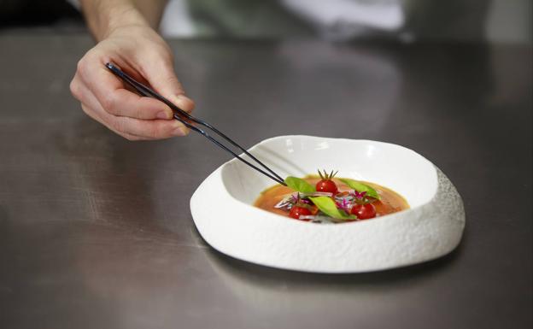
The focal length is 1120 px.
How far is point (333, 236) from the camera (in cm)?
93.1
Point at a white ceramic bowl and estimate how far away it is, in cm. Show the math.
Pixel: (329, 238)
Opposite edges: (190, 208), (462, 210)
Apparent size = √((462 − 190)² + (210 − 208)²) = 272 px
Actual size ≈ 23.6 cm
Distance from the camera = focal length × actual size / apparent size = 1120 × 23.6 / 272 = 97.2 cm
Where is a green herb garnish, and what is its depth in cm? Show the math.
Pixel: (330, 208)
Opposite edges: (310, 196), (355, 219)
Apparent size = √((355 − 310)² + (219 − 196)²) = 51 px
Actual size ≈ 4.3 cm
Distance from the camera = focal length × actual size / apparent size = 1120 × 4.3 / 51 = 94.4 cm
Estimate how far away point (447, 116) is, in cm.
133.7
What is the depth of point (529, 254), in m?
1.007
